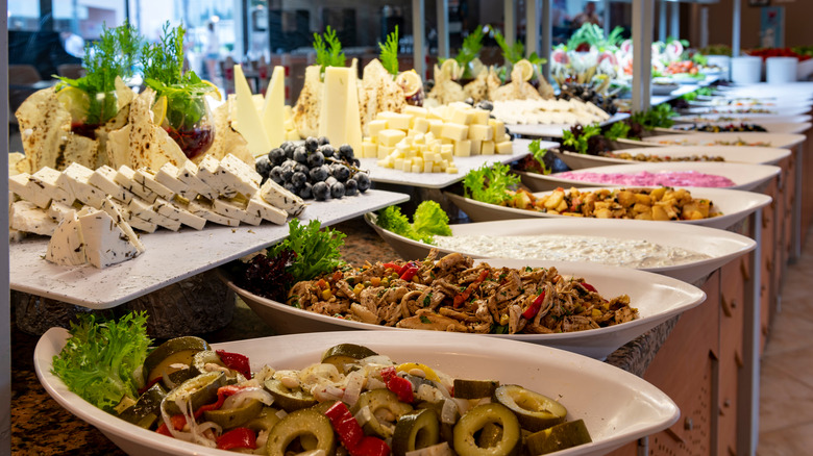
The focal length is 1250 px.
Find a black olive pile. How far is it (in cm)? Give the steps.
Position in the image: (315, 170)
Edges: (256, 160), (369, 178)
Size in the image = √((369 - 256)² + (178 - 160)²) = 114 px
Real size ≈ 14.5 cm
Depth = focal length · real size / size in the image = 1250 · 14.5 / 114 = 159.0 cm
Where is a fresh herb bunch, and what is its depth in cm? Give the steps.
Position in the image: (174, 79)
Edges: (164, 24), (192, 127)
Size in the image = √((192 - 164)² + (127 - 24)²) = 107 px
Real size ≈ 12.9 cm
Depth = focal length · real size / size in the image = 1250 · 12.9 / 107 = 150.7 cm
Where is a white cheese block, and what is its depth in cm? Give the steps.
Position in the image: (249, 117)
Edges: (235, 66), (260, 154)
Size in the image = √((260 - 235)² + (154 - 66)²) = 91 px
Real size ≈ 13.4 cm
Depth = focal length · real size / size in the image = 1250 · 13.4 / 91 = 184.1 cm
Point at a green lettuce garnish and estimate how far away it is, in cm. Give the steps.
Position in the image: (103, 358)
Edges: (74, 391), (144, 312)
Size in the image = √((144 - 74)² + (391 - 312)²) = 106 px
Real size ≈ 8.8 cm
Depth = focal length · real size / size in the image = 1250 · 8.8 / 106 = 103.8 cm
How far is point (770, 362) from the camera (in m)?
2.420
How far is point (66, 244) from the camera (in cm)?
122.7
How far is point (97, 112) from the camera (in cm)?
151.2
